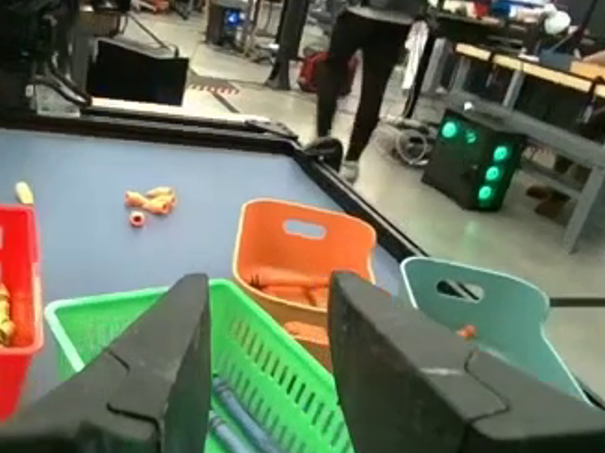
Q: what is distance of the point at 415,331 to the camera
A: Around 3.2 inches
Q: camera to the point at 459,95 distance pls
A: Around 158.7 inches
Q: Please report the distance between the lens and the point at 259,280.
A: Around 18.4 inches
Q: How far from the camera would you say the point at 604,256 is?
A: Around 148.4 inches
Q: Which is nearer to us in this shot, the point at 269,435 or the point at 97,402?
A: The point at 97,402
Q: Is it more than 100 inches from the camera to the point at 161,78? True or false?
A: False
